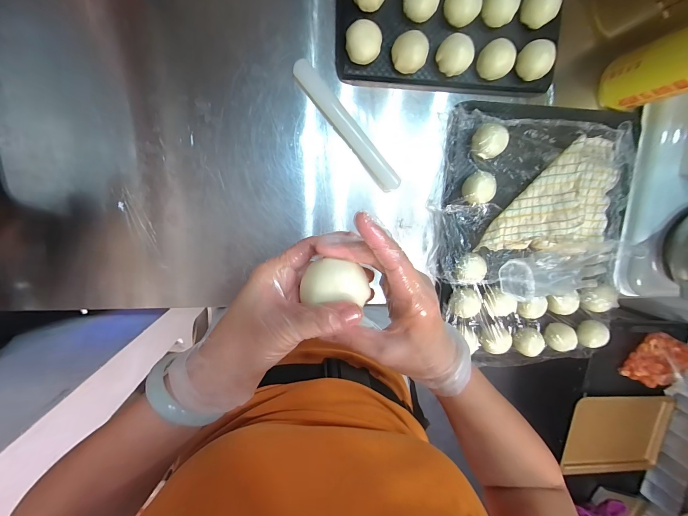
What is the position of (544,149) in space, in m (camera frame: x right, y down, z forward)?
(0.326, -0.176, 0.473)

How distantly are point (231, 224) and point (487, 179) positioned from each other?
16.16 inches

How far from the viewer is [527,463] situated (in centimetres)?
27.4

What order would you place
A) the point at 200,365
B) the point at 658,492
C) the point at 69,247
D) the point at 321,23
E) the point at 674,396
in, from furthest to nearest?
the point at 658,492
the point at 674,396
the point at 69,247
the point at 321,23
the point at 200,365

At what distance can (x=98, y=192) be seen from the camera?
1.818 ft

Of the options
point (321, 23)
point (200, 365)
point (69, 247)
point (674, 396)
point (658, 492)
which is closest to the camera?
point (200, 365)

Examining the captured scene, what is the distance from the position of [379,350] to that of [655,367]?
156.2 centimetres

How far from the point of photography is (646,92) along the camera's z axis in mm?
448

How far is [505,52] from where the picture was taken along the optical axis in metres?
0.426

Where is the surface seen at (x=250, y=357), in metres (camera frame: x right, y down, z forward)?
(-0.060, 0.064, 0.186)

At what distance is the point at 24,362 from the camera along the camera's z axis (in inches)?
20.14

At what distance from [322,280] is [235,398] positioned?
0.098 metres

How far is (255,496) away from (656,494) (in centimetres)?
211.8

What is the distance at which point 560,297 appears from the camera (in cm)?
50.8

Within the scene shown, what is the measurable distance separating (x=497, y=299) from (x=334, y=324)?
400 mm

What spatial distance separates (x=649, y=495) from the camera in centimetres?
137.0

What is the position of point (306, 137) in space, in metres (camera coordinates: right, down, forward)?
(-0.057, -0.183, 0.443)

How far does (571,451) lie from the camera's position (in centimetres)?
150.8

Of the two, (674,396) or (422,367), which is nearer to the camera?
(422,367)

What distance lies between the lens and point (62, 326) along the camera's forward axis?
0.646 meters

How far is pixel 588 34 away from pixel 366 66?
445 millimetres

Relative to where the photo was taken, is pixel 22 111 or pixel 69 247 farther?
pixel 69 247

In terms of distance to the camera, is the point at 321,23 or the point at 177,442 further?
the point at 321,23
